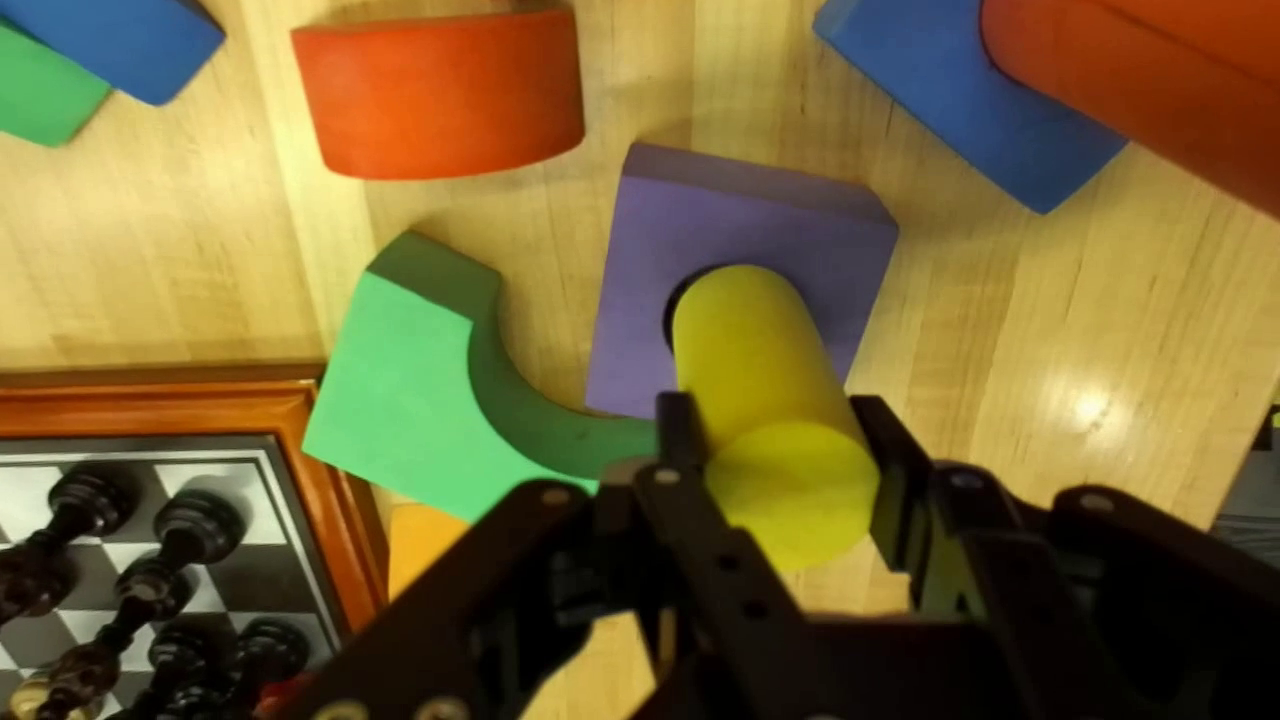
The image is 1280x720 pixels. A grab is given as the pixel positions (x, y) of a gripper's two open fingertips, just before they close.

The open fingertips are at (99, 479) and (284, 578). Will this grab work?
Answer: No

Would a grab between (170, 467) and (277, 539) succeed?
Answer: No

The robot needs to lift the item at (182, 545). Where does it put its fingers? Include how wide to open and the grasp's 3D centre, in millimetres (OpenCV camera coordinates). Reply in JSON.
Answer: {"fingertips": [[138, 495], [249, 564]], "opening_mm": 48, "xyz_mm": [-171, 66, 282]}

